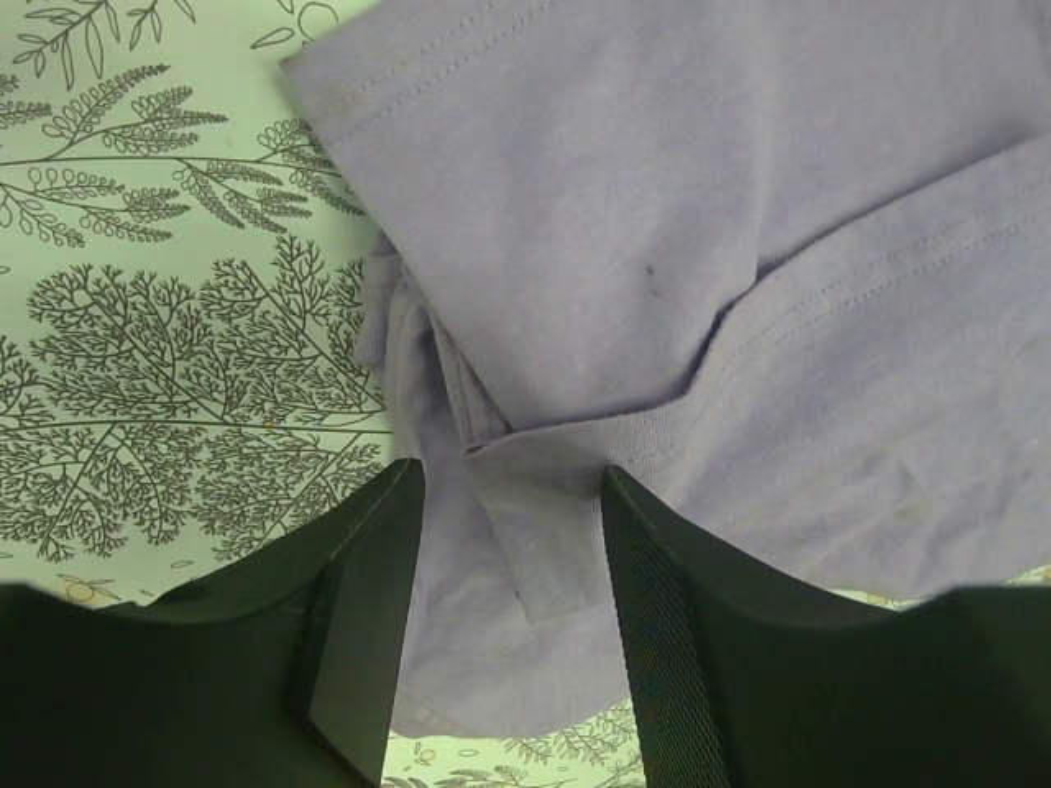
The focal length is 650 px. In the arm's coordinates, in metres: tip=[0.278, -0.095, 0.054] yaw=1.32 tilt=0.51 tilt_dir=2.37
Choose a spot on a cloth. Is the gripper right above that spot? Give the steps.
Cloth: at (720, 245)
Spot straight below the gripper: (498, 461)
Gap right in the image ~ 0.055 m
Gap up in the image ~ 0.048 m
Image right, in the arm's axes = (cos(yaw), sin(yaw)) = (cos(1.32), sin(1.32)) = (0.248, 0.969)
Image up, in the arm's axes = (-sin(yaw), cos(yaw)) = (-0.969, 0.248)
Move = gap right * image right + gap up * image up = 0.055 * (0.248, 0.969) + 0.048 * (-0.969, 0.248) = (-0.033, 0.065) m
Target = tip + move = (0.278, -0.095) + (-0.033, 0.065) = (0.245, -0.030) m
Distance to move = sqrt((-0.033)**2 + 0.065**2) = 0.073 m
Lined up (within 0.02 m)? 0.073 >= 0.02, so no
